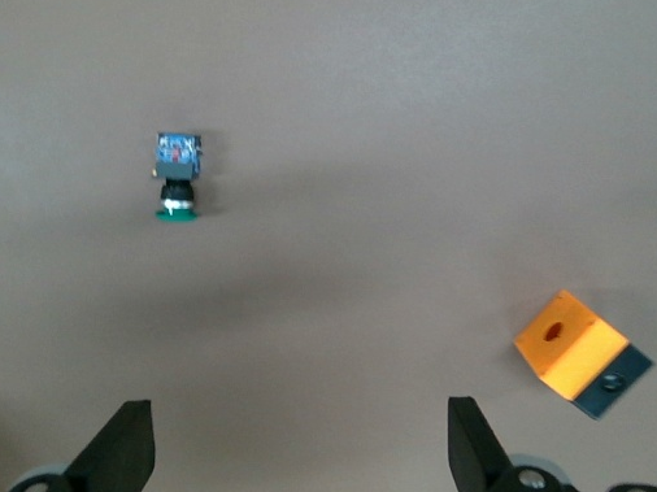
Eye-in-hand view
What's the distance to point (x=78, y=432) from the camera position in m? In this image, the depth of point (x=78, y=432) is roughly 0.543 m.
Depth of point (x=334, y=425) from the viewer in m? Looking through the camera, point (x=334, y=425) is about 0.530 m away.
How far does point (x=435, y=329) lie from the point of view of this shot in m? Seen from the camera, point (x=435, y=329) lies at a depth of 0.498 m.
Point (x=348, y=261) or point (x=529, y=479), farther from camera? Out of point (x=348, y=261) and point (x=529, y=479), the one further from the camera is point (x=348, y=261).
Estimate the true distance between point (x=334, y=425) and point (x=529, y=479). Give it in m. The 3D distance between point (x=334, y=425) and point (x=529, y=479) comes to 0.449 m.
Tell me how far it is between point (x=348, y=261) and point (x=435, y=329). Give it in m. Measured in 3D, the distance from point (x=348, y=261) to point (x=435, y=329) is 0.110 m.
